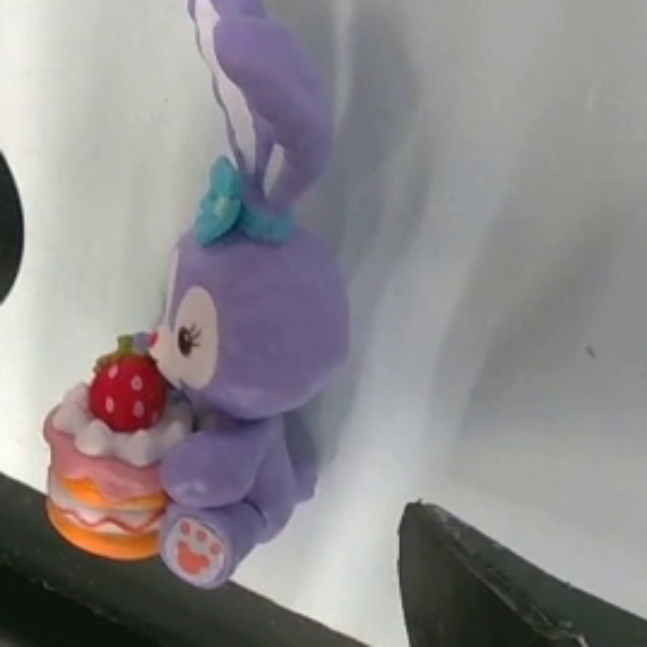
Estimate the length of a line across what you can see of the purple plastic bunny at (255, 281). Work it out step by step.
Physical span ~ 8.2 cm
Endpoints: (228, 581), (279, 25)
Apparent span = sqrt((279 - 228)**2 + (581 - 25)**2) = 558 px
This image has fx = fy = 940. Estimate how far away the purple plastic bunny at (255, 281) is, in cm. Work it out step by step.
Distance = focal length * physical span / apparent span = 940 * 8.2 / 558 = 13.8 cm
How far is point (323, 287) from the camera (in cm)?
14.1
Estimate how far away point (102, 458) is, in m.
0.148
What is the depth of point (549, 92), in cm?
13.7
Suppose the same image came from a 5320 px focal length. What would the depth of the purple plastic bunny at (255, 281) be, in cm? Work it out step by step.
Distance = focal length * physical span / apparent span = 5320 * 8.2 / 558 = 78.2 cm
